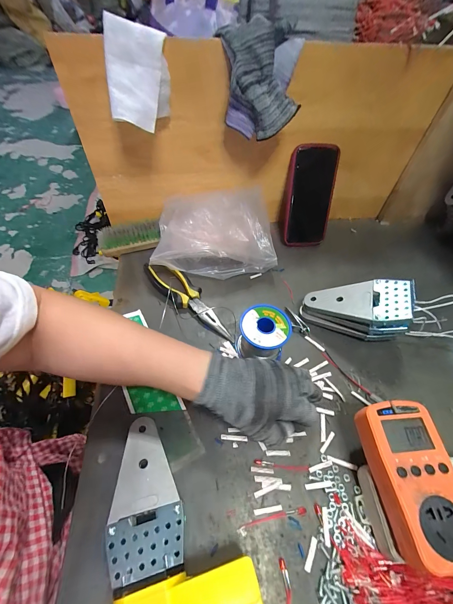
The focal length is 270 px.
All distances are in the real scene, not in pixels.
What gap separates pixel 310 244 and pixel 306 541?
1.469ft

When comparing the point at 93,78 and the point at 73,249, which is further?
the point at 73,249

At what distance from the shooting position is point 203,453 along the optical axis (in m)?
0.312

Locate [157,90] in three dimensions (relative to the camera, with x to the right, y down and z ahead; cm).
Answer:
(-8.8, -26.9, 34.7)

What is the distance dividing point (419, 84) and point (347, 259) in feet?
0.918

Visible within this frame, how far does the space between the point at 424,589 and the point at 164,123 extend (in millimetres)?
602

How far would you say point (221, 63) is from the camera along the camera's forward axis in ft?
1.186

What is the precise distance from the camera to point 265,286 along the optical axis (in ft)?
1.551

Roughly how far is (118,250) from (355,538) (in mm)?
506

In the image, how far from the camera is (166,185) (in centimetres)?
48.9

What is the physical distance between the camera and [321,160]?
1.517 ft

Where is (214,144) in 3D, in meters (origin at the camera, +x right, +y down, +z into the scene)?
(-0.020, -0.251, 0.435)

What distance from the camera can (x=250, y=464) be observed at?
306 mm

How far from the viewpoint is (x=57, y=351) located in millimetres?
282

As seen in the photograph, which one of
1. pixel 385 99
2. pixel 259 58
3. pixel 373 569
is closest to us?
pixel 373 569

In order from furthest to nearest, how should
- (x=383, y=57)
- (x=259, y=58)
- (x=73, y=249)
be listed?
1. (x=73, y=249)
2. (x=383, y=57)
3. (x=259, y=58)

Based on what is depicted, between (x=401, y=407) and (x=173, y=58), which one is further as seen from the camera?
(x=173, y=58)

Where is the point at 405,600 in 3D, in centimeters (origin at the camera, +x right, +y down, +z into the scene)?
(15.4, 25.6, 23.4)

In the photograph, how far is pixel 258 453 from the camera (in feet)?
1.026

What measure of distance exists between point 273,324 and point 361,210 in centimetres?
39.7

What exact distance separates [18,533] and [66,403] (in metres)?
0.714

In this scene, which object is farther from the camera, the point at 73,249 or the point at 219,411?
the point at 73,249

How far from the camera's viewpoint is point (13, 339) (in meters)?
0.253
